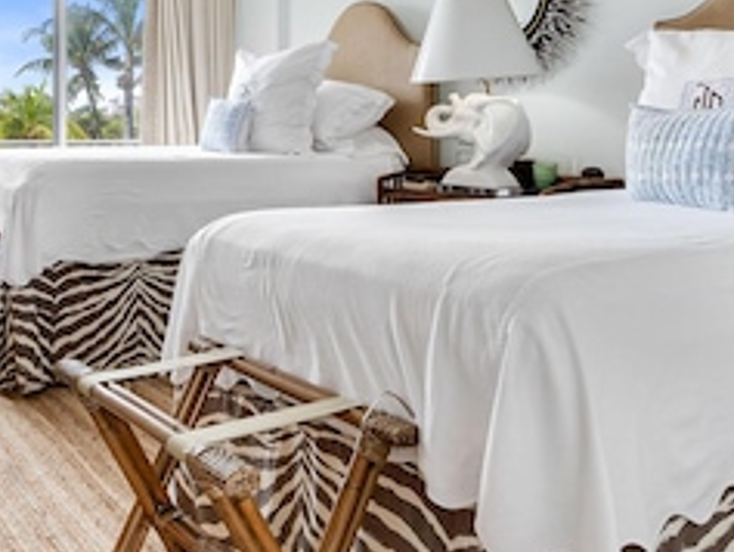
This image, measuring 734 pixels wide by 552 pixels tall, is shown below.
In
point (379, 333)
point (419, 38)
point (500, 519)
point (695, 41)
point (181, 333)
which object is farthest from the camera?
point (419, 38)

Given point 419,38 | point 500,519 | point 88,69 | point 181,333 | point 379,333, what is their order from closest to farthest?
point 500,519, point 379,333, point 181,333, point 419,38, point 88,69

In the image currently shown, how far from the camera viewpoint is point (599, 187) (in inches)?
138

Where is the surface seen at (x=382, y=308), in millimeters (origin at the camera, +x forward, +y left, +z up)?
(1608, -15, -49)

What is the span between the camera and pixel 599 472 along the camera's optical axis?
1.38 m

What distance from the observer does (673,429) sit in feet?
5.03

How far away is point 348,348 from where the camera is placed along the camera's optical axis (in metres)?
1.68

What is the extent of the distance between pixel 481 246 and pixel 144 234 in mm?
2099

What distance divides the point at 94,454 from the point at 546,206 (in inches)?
61.4

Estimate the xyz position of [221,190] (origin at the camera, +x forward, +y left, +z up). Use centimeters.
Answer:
(363, 61, 35)

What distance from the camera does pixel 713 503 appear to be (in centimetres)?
161

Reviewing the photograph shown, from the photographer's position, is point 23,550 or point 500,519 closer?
point 500,519

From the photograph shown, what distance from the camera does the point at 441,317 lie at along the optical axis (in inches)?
58.6

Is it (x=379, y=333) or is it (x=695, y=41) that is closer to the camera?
(x=379, y=333)

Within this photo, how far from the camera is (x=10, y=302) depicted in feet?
10.6

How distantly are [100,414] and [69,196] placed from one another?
190cm

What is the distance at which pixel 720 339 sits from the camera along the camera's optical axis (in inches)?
63.7

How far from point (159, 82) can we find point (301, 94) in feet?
4.70

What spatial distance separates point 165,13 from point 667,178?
3.55 metres

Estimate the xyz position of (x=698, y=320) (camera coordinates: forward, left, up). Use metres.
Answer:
(1.59, -0.51, -0.06)

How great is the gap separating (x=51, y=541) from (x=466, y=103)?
2273 millimetres

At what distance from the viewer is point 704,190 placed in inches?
95.2
